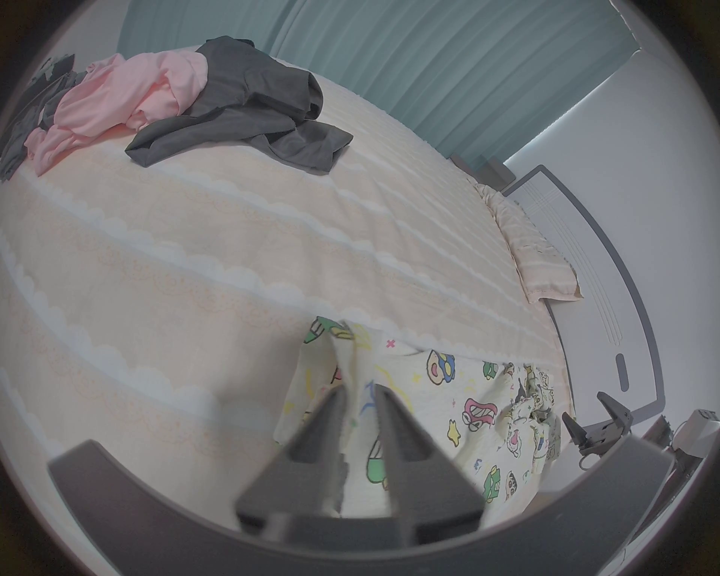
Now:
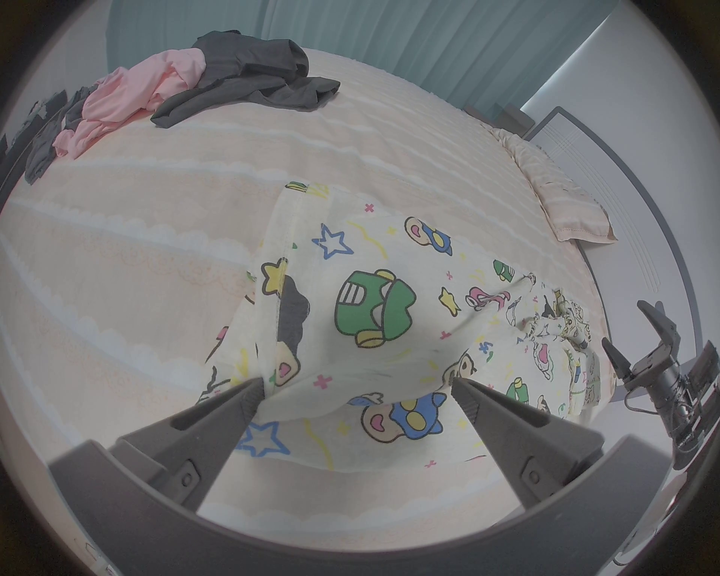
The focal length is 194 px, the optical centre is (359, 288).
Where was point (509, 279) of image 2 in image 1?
[493, 376]
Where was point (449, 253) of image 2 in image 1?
[453, 377]
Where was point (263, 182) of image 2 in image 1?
[275, 306]
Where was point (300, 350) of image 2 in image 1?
[343, 504]
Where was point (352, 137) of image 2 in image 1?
[366, 222]
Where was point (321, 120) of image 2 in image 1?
[333, 191]
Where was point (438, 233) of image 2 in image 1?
[447, 359]
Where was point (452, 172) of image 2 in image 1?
[452, 258]
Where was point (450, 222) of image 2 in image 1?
[451, 329]
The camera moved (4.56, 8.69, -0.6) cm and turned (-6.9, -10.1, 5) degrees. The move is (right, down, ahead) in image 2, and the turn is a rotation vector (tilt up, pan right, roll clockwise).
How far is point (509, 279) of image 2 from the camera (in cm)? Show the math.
In image 1: (493, 376)
Lens distortion: too large to triangulate
Depth by eye: about 19.9 cm
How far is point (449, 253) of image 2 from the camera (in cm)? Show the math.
In image 1: (453, 377)
Lens distortion: too large to triangulate
Depth by eye: about 16.2 cm
